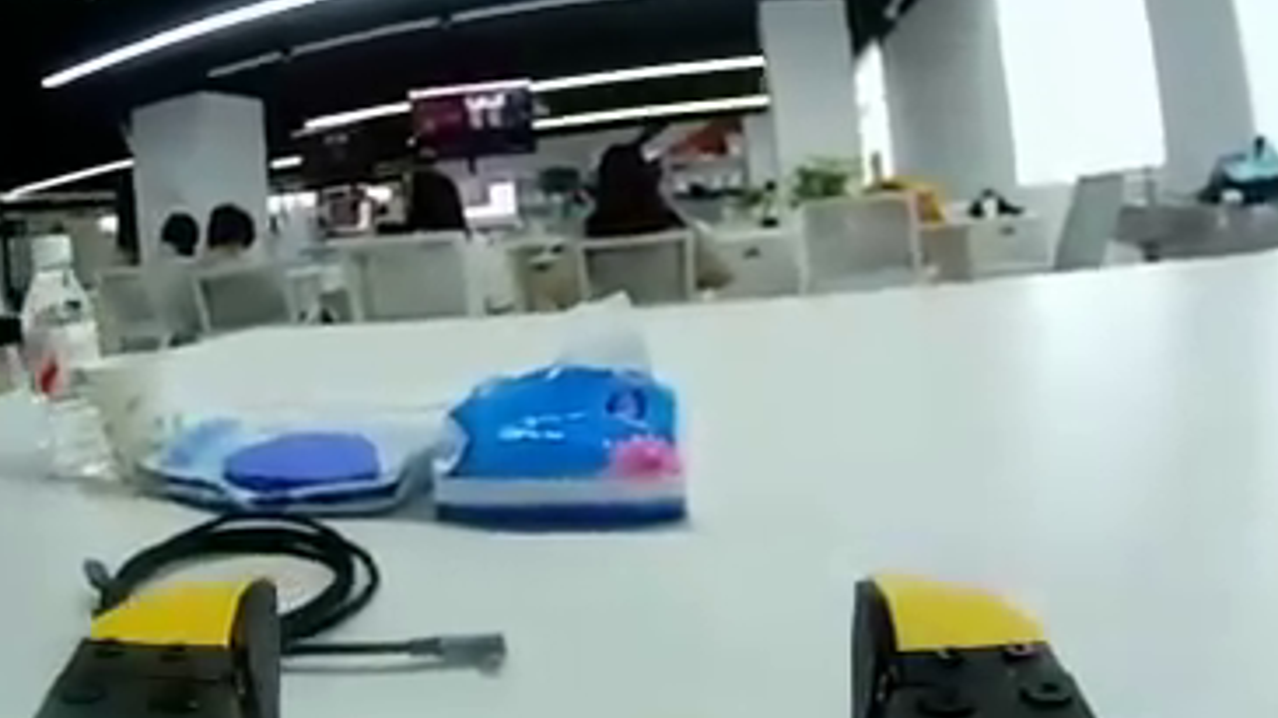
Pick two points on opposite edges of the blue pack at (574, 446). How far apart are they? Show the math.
Actual size ≈ 11.8 cm
Edge pixels: (449, 446), (677, 446)
Size in pixels = 677 - 449 = 228 px
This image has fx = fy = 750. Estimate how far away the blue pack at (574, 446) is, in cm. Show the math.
Distance = focal length × actual size / size in pixels = 750 × 11.8 / 228 = 38.8 cm
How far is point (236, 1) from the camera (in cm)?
452.2
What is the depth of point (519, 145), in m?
3.825
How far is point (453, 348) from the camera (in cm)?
94.2
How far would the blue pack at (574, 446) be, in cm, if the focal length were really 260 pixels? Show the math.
Distance = focal length × actual size / size in pixels = 260 × 11.8 / 228 = 13.5 cm
